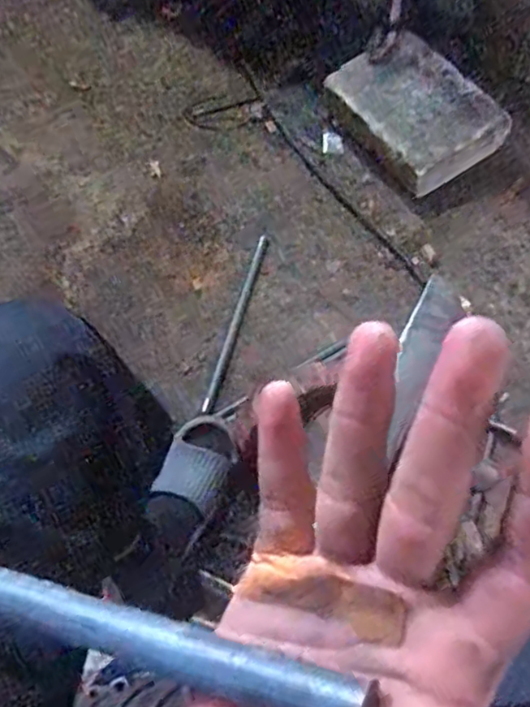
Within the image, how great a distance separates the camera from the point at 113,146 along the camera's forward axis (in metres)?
1.28

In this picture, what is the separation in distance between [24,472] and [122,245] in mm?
487

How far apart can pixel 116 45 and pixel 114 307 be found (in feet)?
1.84

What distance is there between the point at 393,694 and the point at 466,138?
1.08 metres

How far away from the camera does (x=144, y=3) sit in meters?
1.28

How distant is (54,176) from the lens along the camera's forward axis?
4.149 ft

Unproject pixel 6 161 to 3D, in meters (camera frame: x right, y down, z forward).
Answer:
(-0.495, -0.367, 1.266)

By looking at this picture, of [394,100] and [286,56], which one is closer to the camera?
[394,100]

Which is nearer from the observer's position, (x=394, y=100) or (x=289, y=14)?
(x=394, y=100)

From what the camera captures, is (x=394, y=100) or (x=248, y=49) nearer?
(x=394, y=100)

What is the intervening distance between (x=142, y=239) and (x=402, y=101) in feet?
1.69

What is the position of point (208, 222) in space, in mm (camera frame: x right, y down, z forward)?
(-102, -237, 1174)

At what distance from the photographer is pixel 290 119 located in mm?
1228

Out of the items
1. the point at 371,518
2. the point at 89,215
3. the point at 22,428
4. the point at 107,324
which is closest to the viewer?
the point at 371,518

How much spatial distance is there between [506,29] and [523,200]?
308mm

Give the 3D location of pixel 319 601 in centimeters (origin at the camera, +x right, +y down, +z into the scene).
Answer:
(1.6, 7.4, 18.7)

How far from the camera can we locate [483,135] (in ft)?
3.58

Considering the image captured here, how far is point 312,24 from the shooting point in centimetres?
123.1

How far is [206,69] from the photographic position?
1293 millimetres

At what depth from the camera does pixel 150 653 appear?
19.2 centimetres

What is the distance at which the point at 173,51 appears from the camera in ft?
4.25

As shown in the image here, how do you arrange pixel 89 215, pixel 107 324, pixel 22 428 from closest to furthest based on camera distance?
1. pixel 22 428
2. pixel 107 324
3. pixel 89 215

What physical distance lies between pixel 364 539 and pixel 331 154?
3.560 ft
